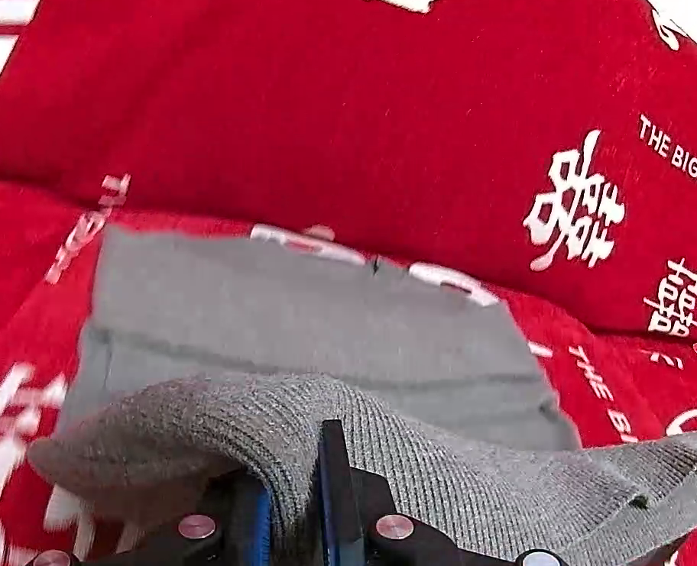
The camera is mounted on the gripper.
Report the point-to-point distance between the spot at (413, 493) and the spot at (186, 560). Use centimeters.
8.0 centimeters
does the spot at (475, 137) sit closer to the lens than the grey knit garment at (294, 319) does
no
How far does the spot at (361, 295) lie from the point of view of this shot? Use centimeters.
47.5 centimeters
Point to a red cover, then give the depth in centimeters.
(218, 98), 46.1 centimeters
